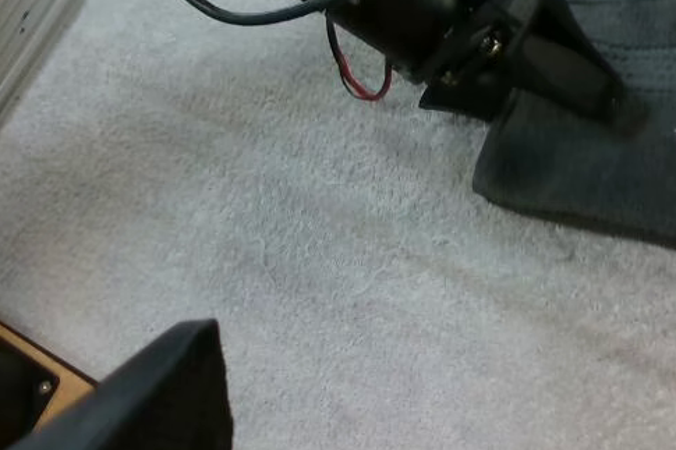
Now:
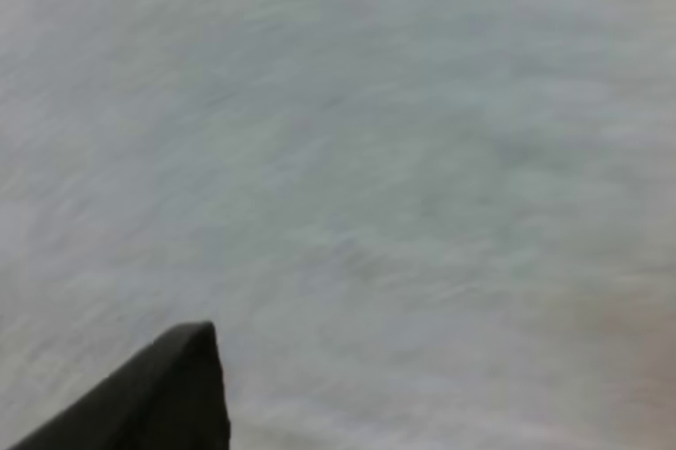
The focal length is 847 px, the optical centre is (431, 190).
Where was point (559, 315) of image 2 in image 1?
out of view
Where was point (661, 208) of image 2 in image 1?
out of view
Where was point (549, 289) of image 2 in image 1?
out of view
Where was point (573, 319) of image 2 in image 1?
out of view
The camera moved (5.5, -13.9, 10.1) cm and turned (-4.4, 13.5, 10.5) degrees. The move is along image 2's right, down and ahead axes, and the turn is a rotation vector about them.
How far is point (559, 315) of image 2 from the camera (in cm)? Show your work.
Same point in image 1: out of view, so can't triangulate
Depth by eye ≈ 34.6 cm
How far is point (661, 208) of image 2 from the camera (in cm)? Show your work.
Same point in image 1: out of view, so can't triangulate
Depth by eye ≈ 34.9 cm
